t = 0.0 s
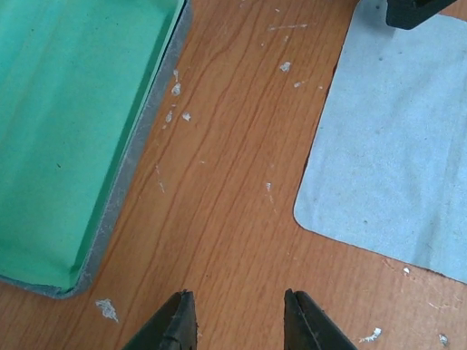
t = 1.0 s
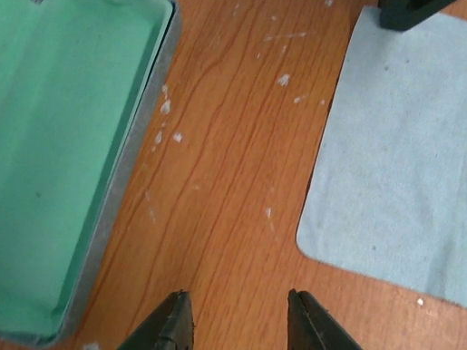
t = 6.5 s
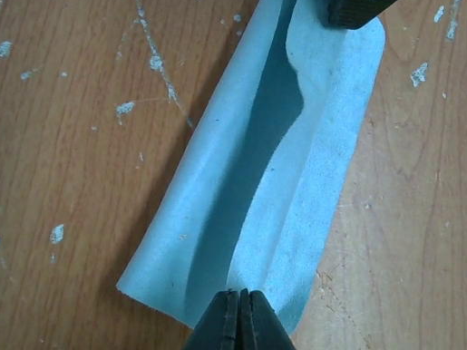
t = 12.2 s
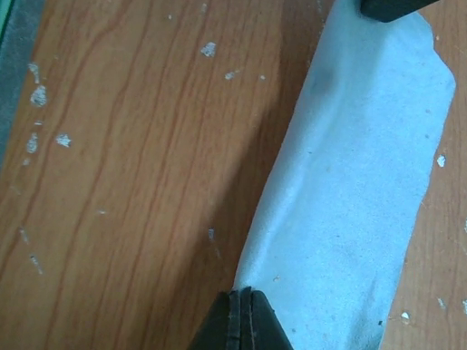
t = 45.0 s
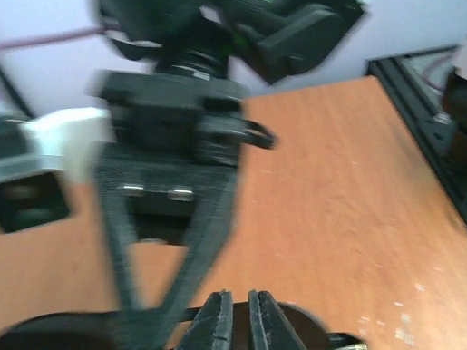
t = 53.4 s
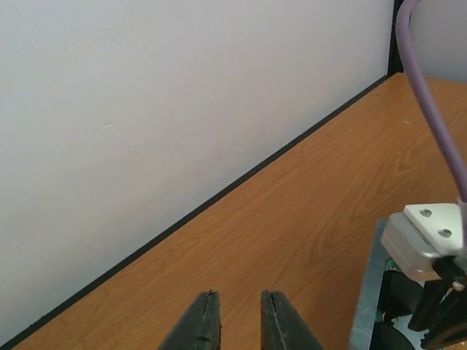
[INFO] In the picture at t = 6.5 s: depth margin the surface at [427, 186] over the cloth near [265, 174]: 2.3 centimetres
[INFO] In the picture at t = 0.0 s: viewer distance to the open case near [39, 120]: 18.2 centimetres
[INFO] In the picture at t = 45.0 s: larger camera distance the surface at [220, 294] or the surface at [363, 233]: the surface at [363, 233]
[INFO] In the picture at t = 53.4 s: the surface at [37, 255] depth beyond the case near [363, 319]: 13.9 centimetres
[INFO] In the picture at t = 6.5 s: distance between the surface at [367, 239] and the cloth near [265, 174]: 4.9 centimetres
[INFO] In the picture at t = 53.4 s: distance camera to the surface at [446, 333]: 25.9 centimetres
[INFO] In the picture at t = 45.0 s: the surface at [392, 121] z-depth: 57.9 centimetres
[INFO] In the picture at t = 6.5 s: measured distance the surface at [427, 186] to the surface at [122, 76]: 12.6 centimetres
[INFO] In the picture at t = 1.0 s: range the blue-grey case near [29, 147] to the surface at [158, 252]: 7.8 centimetres
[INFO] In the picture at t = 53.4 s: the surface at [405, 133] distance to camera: 65.1 centimetres
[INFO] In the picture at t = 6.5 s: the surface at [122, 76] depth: 12.9 centimetres
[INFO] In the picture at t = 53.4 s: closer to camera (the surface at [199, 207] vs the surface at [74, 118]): the surface at [74, 118]
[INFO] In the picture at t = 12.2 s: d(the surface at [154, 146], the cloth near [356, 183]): 6.9 centimetres
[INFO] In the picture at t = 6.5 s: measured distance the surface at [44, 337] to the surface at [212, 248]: 5.8 centimetres
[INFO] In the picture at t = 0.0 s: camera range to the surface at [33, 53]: 17.6 centimetres
